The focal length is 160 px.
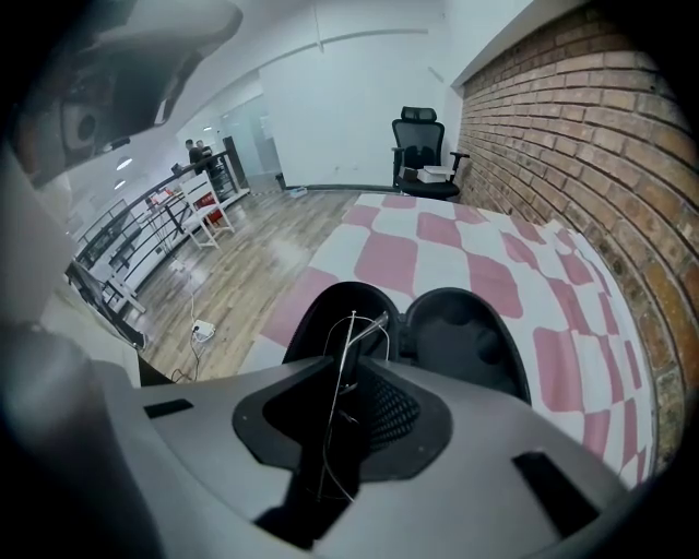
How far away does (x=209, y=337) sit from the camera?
937 millimetres

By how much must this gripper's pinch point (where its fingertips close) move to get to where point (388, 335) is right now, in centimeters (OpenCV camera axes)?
(3.7, -1.0, 1.1)

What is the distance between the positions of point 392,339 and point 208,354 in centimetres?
132.2

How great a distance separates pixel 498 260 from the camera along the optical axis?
0.571ft

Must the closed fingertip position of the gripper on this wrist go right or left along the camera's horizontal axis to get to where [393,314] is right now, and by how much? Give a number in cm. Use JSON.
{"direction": "right", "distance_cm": 4.2}

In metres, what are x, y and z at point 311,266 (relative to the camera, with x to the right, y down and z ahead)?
(-0.043, -0.013, 0.191)

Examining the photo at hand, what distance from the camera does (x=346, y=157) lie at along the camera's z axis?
6.758 feet

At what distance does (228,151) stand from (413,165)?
3546 millimetres

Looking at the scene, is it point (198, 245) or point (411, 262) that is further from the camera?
point (198, 245)

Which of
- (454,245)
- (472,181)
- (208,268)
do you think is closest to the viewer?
(454,245)

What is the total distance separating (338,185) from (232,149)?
2.49 m

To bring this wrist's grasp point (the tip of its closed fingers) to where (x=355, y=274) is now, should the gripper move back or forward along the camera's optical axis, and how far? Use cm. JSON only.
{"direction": "forward", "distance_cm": 7.1}

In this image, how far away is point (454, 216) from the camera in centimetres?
24.9

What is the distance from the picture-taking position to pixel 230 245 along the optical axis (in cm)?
169.9

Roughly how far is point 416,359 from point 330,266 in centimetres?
12.9

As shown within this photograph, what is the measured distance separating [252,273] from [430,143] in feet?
6.92

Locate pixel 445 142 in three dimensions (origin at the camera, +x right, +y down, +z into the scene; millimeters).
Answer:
(1121, -1577, 1427)

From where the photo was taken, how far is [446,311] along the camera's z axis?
0.404 feet

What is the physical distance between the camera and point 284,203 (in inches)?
91.87

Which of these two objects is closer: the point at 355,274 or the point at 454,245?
the point at 355,274

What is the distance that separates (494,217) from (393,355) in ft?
1.09

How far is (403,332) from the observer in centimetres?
11.5

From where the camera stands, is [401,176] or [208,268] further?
[208,268]

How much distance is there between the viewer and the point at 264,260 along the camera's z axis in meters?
1.44

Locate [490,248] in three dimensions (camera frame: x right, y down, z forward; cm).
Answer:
(20.3, -4.3, 19.0)

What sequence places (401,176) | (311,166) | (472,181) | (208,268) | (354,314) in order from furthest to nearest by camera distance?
(311,166) > (208,268) > (401,176) > (472,181) > (354,314)

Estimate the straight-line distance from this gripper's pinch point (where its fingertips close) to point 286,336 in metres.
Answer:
0.06
